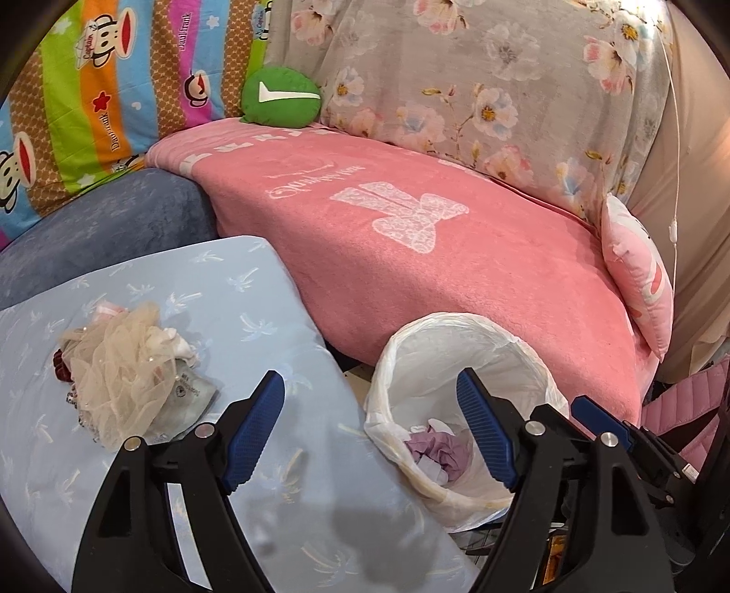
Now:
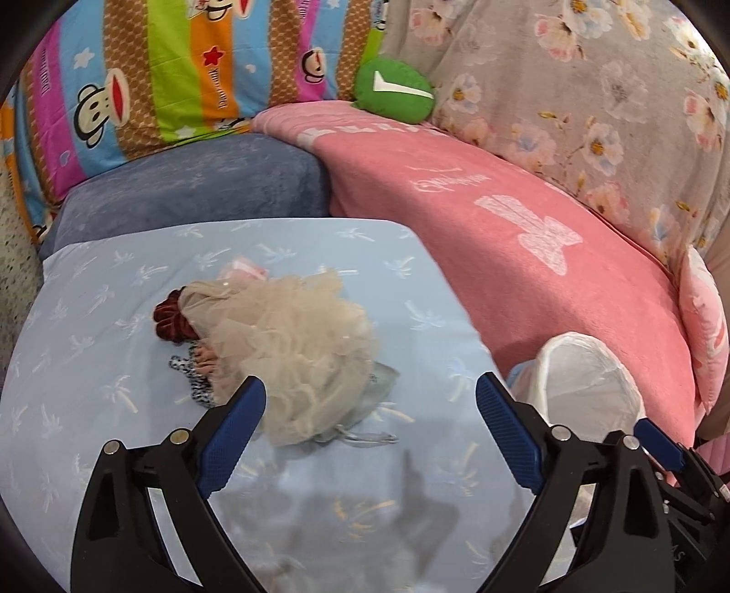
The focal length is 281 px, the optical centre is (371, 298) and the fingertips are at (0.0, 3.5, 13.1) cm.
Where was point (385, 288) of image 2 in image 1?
[223, 305]
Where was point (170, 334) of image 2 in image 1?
[63, 375]
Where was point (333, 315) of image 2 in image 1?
[143, 343]
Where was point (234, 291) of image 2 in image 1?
[87, 333]
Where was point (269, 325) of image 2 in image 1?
[96, 360]
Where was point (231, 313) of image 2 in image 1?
[80, 353]
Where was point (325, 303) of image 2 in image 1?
[137, 333]
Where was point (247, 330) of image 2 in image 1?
[82, 366]
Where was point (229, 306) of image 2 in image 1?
[80, 347]
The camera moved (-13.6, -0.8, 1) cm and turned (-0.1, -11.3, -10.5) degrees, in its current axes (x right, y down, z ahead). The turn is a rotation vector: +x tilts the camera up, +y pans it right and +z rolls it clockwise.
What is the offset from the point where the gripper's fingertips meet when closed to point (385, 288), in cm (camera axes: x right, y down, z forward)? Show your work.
Match in image 1: (223, 305)
Lens distortion: too large to triangulate
Depth ≈ 33.8 cm
Right of the camera = (x - centre x) * depth / focal length = (385 - 371) * 33.8 / 281 = 1.7 cm
Down from the camera = (y - centre y) * depth / focal length = (288 - 298) * 33.8 / 281 = -1.2 cm
From the fingertips = (right, down, depth) - fingertips = (1.7, -1.2, 33.8) - (0.0, 3.5, 13.1) = (1.7, -4.7, 20.7) cm
Would closing now pinch that exact spot? no
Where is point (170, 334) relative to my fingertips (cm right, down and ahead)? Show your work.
Match in image 1: (63, 375)
Lens distortion: too large to triangulate
Depth ≈ 21.6 cm
Right of the camera ≈ -19.1 cm
Down from the camera ≈ 3.4 cm
From the fingertips = (right, down, depth) - fingertips = (-19.1, 3.4, 21.6) - (0.0, 3.5, 13.1) = (-19.1, -0.1, 8.5) cm
Would closing now pinch that exact spot? no
